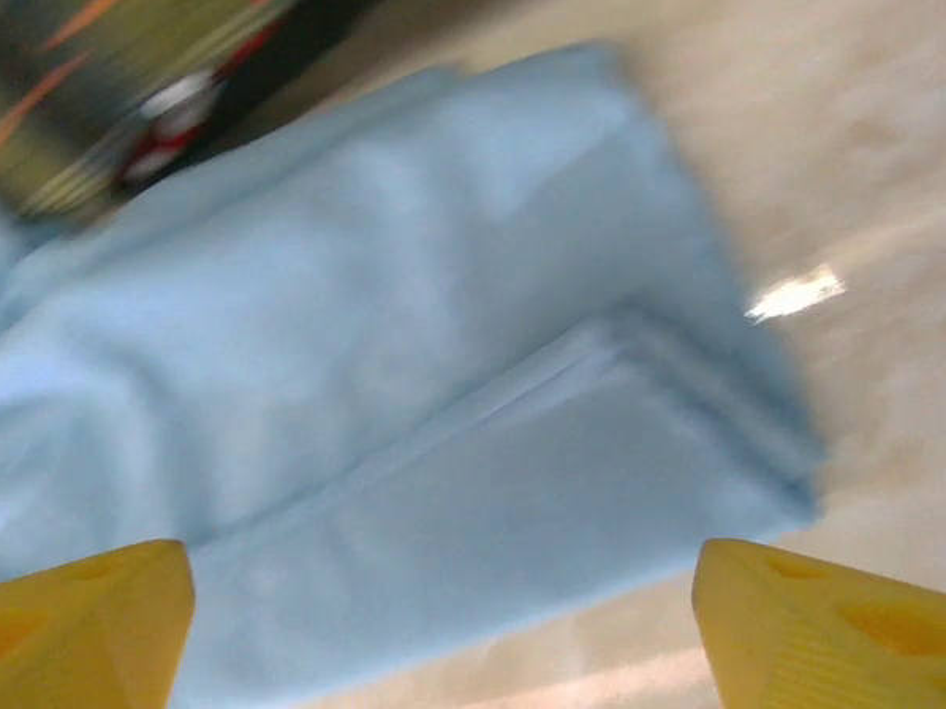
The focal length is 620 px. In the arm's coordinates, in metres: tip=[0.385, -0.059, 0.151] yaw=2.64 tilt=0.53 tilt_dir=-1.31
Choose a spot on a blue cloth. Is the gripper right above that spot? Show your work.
Blue cloth: pixel (420, 356)
Going straight down, the gripper lands at: (583, 408)
Gap right in the image ≈ -0.061 m
Gap up in the image ≈ 0.016 m
Image right, in the arm's axes = (cos(yaw), sin(yaw)) = (cos(2.64), sin(2.64)) = (-0.877, 0.481)
Image up, in the arm's axes = (-sin(yaw), cos(yaw)) = (-0.481, -0.877)
Move = gap right × image right + gap up × image up = -0.061 × (-0.877, 0.481) + 0.016 × (-0.481, -0.877) = (0.046, -0.043) m
Target = tip + move = (0.385, -0.059) + (0.046, -0.043) = (0.431, -0.102) m
Distance to move = √(0.046² + (-0.043)²) = 0.063 m
Lined up (within 0.02 m)? 0.063 ≥ 0.02, so no
